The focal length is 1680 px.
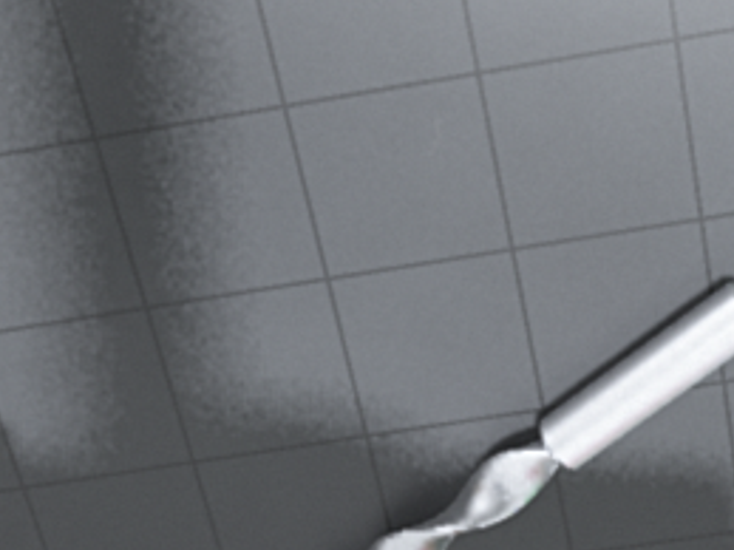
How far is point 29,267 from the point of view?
0.216 meters

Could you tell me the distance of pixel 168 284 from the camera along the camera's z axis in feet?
0.709

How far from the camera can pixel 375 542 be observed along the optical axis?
230mm

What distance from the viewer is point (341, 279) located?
21.4 centimetres

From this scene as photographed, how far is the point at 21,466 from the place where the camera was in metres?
0.230
